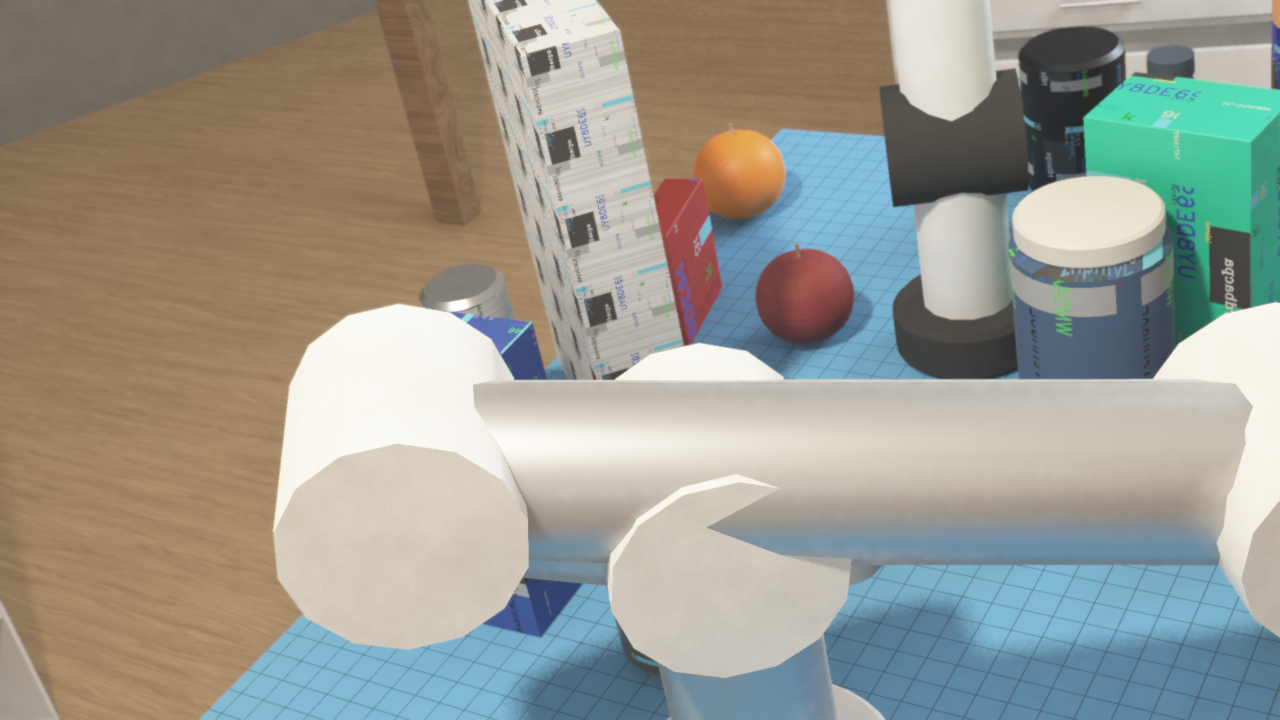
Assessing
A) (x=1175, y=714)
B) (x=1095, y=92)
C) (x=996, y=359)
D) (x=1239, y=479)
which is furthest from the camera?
(x=1095, y=92)

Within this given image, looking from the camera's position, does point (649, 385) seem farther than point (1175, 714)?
No

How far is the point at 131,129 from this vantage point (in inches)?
157.74

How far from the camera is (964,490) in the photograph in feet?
2.133

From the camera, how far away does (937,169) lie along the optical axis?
1.018 metres

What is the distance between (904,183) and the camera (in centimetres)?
102.7

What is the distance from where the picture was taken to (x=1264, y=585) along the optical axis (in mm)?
644

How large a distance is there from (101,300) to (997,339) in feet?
8.333

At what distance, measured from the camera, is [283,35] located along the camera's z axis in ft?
14.122

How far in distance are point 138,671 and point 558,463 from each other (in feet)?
5.954

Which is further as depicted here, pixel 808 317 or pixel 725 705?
pixel 808 317

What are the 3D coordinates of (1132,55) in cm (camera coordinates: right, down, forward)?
(80.0, -49.5, 278.9)

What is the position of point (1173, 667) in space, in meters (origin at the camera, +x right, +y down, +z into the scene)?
(0.264, 0.152, 0.849)

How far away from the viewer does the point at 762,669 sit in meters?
0.718

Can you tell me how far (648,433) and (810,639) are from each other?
0.369ft

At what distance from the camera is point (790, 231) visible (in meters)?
1.297

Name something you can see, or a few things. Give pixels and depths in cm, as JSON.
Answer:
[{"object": "box", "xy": [580, 180], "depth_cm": 93.0}]

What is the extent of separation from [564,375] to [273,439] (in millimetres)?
1649
